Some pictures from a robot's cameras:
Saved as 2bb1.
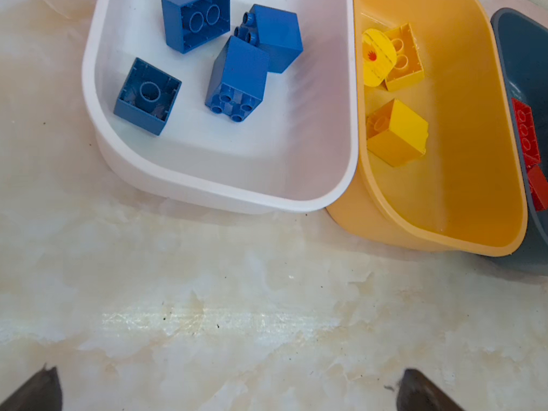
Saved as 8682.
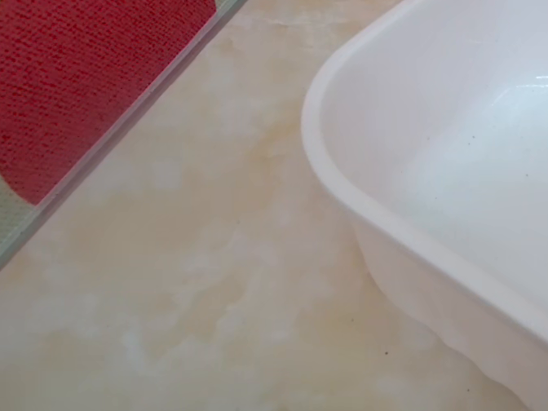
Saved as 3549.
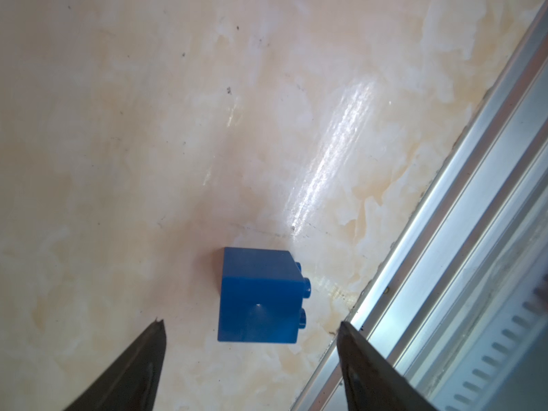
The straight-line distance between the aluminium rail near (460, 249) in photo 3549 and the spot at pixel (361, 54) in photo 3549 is 126 millimetres.
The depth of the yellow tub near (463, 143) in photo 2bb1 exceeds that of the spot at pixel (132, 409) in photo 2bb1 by 159 millimetres.
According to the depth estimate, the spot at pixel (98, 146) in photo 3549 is 108 millimetres from the camera.
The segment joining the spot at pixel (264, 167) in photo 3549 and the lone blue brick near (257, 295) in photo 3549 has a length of 61 millimetres.
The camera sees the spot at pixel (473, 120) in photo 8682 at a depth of 233 millimetres.
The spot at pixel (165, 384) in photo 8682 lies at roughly 197 millimetres from the camera.
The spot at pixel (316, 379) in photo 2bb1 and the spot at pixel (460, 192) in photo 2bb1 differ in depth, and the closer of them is the spot at pixel (316, 379) in photo 2bb1.
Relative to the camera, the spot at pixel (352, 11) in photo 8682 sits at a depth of 315 millimetres.
